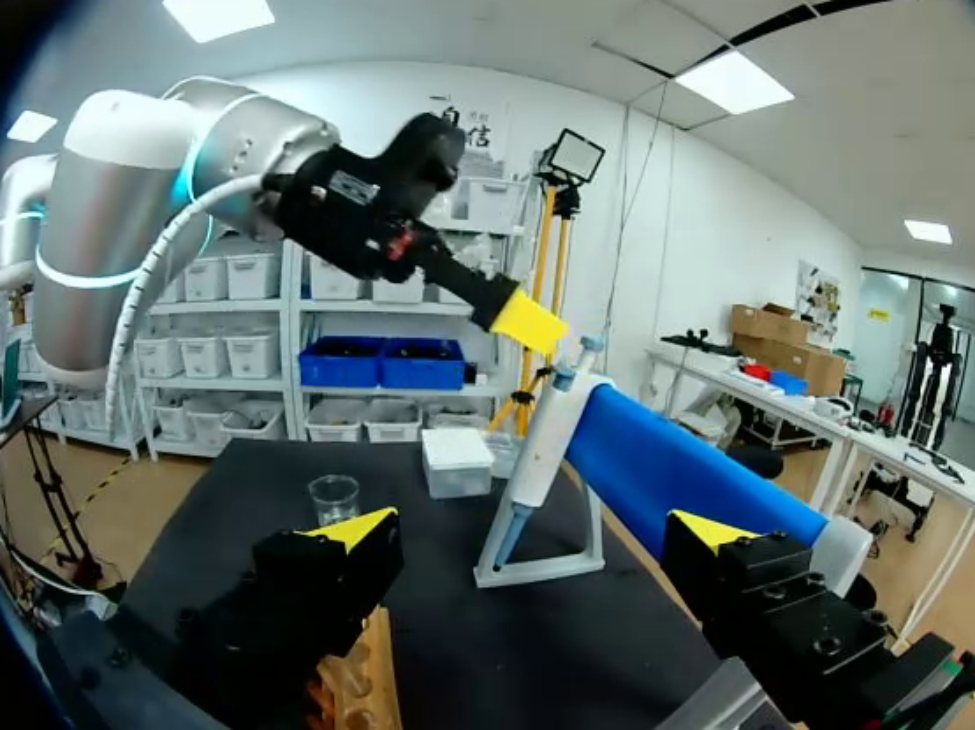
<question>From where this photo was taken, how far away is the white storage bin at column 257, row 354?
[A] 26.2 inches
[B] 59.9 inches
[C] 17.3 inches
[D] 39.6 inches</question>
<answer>B</answer>
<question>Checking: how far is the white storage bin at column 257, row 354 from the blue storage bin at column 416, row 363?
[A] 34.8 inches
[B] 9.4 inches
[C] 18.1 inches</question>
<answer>A</answer>
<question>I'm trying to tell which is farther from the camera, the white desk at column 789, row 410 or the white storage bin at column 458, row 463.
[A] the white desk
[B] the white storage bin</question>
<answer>A</answer>
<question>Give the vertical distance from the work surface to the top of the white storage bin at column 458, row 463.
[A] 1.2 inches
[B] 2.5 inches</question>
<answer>B</answer>
